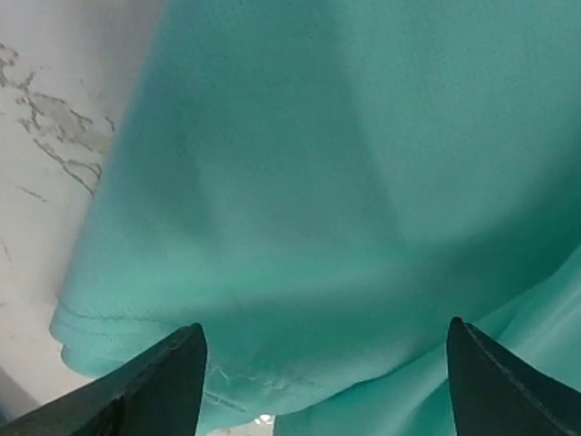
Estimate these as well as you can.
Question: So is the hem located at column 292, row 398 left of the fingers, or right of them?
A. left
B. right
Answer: A

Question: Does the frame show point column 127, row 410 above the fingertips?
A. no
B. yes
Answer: A

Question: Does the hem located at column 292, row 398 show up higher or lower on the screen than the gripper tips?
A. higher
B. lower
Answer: B

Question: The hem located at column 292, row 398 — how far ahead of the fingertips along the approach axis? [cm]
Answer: 0.9 cm

